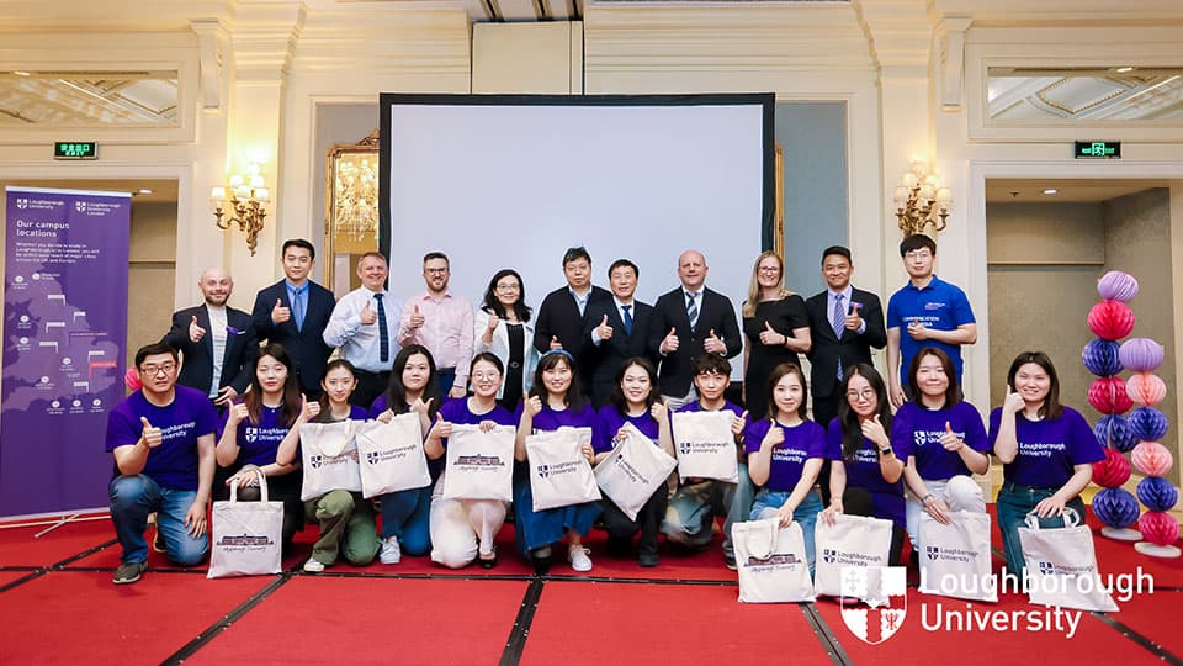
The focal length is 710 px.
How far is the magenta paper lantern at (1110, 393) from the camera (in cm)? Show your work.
Edges: (1088, 401), (1132, 401)
Actual size: about 23.1 cm
Size in the image = 1132 - 1088 = 44 px
Distance = focal length * actual size / size in the image = 710 * 23.1 / 44 = 372.8 cm
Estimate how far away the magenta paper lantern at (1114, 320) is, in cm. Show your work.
Edges: (1087, 320), (1135, 320)
Actual size: about 24.6 cm
Size in the image = 1135 - 1087 = 48 px
Distance = focal length * actual size / size in the image = 710 * 24.6 / 48 = 363.9 cm
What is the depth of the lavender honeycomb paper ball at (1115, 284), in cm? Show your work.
Edges: (1096, 286), (1139, 286)
Actual size: about 21.8 cm
Size in the image = 1139 - 1096 = 43 px
Distance = focal length * actual size / size in the image = 710 * 21.8 / 43 = 360.0 cm
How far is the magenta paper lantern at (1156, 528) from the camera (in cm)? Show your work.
Edges: (1138, 528), (1180, 528)
Actual size: about 19.9 cm
Size in the image = 1180 - 1138 = 42 px
Distance = focal length * actual size / size in the image = 710 * 19.9 / 42 = 336.4 cm
